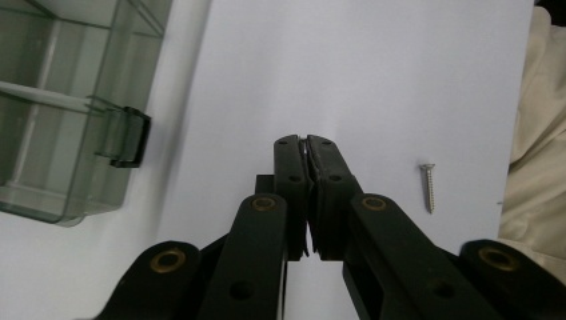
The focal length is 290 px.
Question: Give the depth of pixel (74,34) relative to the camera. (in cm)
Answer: 15.9 centimeters, roughly.

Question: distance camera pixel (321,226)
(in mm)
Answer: Roughly 81 millimeters from the viewpoint.

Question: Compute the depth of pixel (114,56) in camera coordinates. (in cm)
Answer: About 11.9 centimeters.

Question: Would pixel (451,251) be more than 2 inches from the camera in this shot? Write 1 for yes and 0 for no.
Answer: 1

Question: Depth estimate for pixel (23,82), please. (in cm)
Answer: Roughly 15.7 centimeters from the viewpoint.

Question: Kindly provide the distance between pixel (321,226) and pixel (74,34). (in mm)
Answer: Looks like 173 millimeters.

